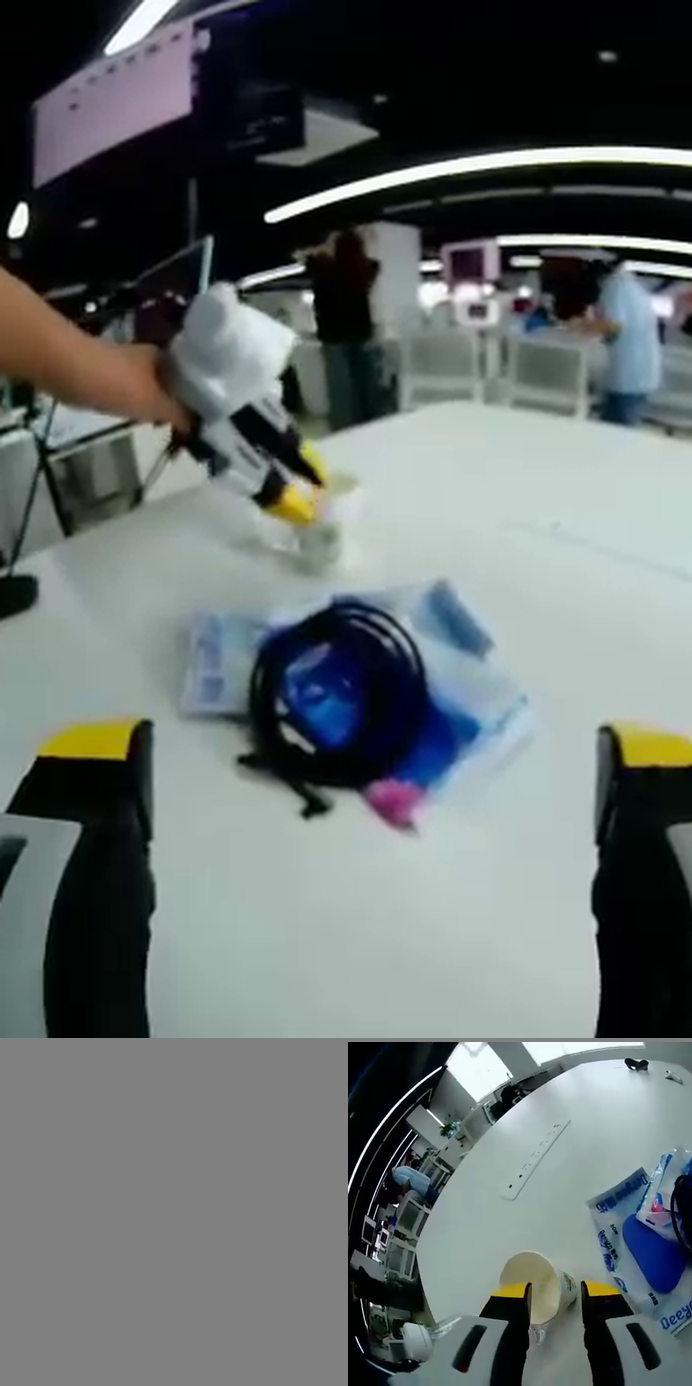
The spot at pixel (433, 1146) and the spot at pixel (544, 1193): which one is nearer to the camera? Answer: the spot at pixel (544, 1193)
The spot at pixel (544, 1270) and the tabletop located at (594, 1135): which one is nearer to the camera? Answer: the spot at pixel (544, 1270)
What's the range from the camera to the spot at pixel (439, 1285), in centimetres? Answer: 38.2 centimetres
Does the spot at pixel (610, 1227) appear closer to the camera than the spot at pixel (650, 1329) in this picture? (yes/no) Answer: no
